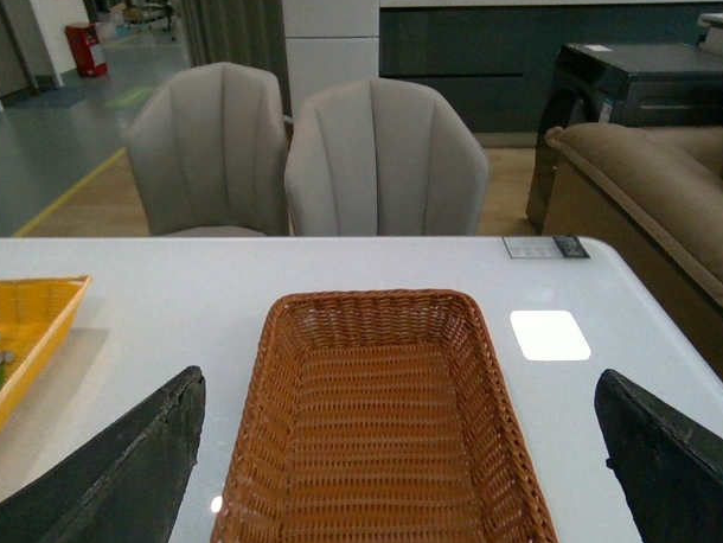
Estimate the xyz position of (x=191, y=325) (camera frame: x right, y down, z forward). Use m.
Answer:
(-0.230, 0.073, 0.635)

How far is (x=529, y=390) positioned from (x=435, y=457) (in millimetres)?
151

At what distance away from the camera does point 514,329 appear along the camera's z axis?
625 millimetres

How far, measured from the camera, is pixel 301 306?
22.25 inches

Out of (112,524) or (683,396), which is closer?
(112,524)

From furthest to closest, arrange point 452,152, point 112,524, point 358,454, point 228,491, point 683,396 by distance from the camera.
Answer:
point 452,152
point 683,396
point 358,454
point 228,491
point 112,524

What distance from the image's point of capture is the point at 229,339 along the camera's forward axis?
608mm

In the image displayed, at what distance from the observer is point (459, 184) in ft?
3.403

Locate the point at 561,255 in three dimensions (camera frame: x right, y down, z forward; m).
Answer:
(0.338, -0.027, 0.796)

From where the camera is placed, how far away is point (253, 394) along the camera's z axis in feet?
1.457

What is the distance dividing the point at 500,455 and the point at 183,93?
4.264 ft

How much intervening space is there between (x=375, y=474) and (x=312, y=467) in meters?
0.059

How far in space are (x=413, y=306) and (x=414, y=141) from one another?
1.972ft

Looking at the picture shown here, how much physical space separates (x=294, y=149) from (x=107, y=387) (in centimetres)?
66.2

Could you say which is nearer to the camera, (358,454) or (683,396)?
(358,454)

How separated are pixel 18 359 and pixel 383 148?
798mm

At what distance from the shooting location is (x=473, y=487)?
421mm

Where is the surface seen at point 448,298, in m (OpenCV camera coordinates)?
(0.104, 0.032, 0.562)

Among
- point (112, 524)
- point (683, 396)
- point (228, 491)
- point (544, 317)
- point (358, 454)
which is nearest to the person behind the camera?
point (112, 524)

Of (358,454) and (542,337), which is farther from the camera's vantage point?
(542,337)

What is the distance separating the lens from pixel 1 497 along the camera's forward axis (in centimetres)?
43.3

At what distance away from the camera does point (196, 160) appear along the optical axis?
139.8 centimetres

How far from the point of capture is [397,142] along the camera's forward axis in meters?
1.071
